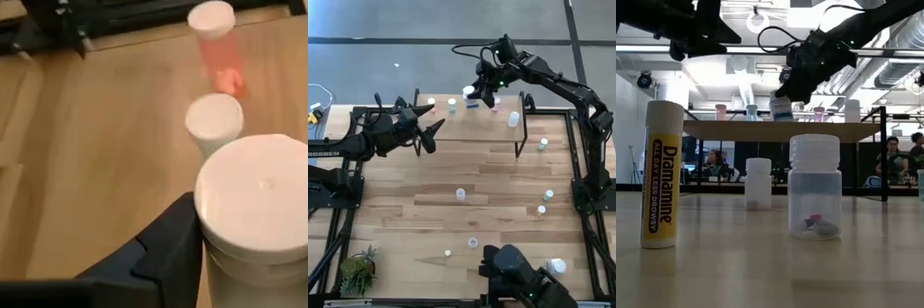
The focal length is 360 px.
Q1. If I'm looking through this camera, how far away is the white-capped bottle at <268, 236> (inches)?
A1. 3.2

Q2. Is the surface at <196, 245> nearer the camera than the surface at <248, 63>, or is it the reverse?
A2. surface at <196, 245>

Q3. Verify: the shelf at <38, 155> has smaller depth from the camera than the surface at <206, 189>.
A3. no

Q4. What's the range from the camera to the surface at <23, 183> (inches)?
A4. 18.6

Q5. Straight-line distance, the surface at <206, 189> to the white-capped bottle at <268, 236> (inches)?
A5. 0.8

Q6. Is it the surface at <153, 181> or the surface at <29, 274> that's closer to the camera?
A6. surface at <153, 181>

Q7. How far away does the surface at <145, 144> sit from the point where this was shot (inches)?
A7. 9.8

